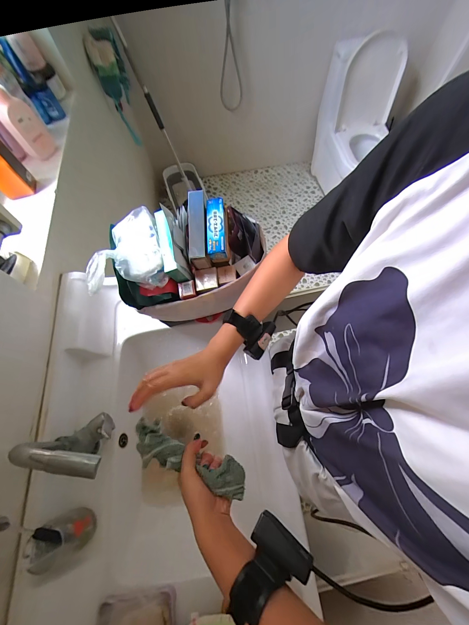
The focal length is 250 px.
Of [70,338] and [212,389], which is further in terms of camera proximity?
[70,338]

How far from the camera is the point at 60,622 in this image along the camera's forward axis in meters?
0.41

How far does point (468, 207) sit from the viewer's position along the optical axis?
0.515 feet

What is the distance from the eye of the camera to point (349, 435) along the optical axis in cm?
23.7

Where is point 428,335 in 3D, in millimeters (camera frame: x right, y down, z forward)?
(138, 17, 180)

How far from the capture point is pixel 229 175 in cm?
206.3

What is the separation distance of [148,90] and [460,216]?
1.61m

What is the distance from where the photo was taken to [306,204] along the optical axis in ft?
6.08

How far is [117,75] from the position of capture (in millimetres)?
1116

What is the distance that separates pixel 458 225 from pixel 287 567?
1.204ft

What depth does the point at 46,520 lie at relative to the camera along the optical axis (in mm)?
447

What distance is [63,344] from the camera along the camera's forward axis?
1.844 feet

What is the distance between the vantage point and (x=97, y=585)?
44.1 centimetres

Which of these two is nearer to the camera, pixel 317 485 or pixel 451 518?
pixel 451 518

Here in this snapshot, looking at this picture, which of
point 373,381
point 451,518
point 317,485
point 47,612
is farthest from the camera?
point 47,612

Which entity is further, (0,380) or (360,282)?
(0,380)

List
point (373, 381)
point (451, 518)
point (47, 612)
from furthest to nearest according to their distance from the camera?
point (47, 612) → point (373, 381) → point (451, 518)

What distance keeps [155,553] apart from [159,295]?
48.2cm

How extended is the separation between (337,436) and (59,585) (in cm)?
53.9

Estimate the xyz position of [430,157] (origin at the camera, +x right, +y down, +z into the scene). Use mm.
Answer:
(138, -109, 177)

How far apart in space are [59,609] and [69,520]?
118 mm

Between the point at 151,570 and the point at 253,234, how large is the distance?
643 millimetres

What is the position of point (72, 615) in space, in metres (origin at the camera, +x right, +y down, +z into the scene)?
(-0.270, 0.505, 0.421)
